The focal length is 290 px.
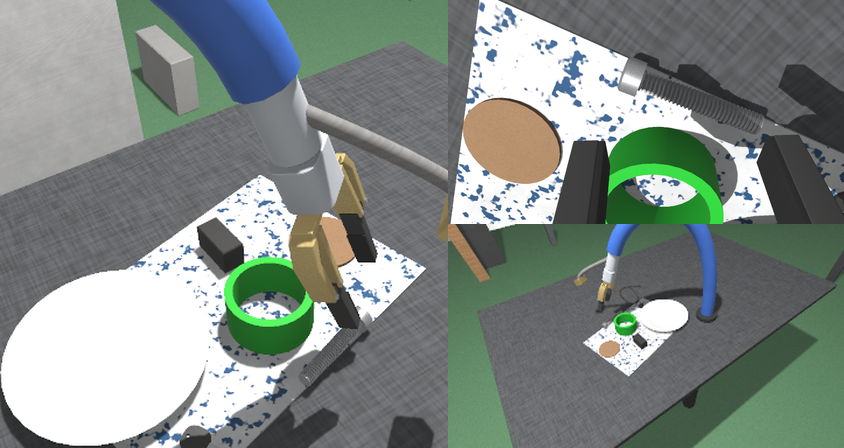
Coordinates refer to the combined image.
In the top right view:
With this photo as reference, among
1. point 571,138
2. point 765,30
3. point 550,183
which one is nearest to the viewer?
point 765,30

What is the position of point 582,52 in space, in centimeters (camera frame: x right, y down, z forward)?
(-4.6, -4.3, 20.7)

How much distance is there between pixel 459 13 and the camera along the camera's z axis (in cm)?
20.6

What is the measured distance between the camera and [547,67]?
21.5cm

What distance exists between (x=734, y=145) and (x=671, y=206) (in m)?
0.084

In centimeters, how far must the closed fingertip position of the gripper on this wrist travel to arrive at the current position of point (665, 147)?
8.7

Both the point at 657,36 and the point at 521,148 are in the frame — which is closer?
the point at 657,36

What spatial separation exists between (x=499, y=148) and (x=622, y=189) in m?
0.113

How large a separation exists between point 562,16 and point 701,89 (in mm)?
111

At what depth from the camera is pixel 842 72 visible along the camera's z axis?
19.6 cm

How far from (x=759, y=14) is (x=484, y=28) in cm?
19.0

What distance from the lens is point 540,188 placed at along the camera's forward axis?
27.1 cm

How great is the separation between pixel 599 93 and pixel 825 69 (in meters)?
0.161

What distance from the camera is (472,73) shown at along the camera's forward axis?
0.224 meters

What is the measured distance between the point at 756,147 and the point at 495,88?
211 millimetres

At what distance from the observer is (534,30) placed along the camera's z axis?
0.203 meters

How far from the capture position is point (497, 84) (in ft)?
0.741

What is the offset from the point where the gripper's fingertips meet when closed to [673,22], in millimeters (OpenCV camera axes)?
(3, -76, 78)

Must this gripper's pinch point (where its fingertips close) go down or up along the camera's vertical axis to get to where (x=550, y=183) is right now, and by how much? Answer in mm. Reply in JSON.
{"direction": "down", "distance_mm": 51}

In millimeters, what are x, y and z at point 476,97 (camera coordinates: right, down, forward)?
(-137, -12, 233)

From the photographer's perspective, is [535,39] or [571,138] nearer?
[535,39]

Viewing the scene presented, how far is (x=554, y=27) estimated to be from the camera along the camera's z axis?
0.200 metres

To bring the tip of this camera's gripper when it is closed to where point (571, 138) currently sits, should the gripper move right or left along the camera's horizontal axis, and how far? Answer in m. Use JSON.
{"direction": "left", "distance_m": 0.078}

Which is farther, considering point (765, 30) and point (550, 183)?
point (550, 183)

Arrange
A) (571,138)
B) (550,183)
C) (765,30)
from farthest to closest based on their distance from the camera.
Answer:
1. (550,183)
2. (571,138)
3. (765,30)

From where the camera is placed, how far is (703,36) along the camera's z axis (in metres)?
0.195

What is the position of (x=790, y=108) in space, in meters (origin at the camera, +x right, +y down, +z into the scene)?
(0.106, -0.003, 0.211)
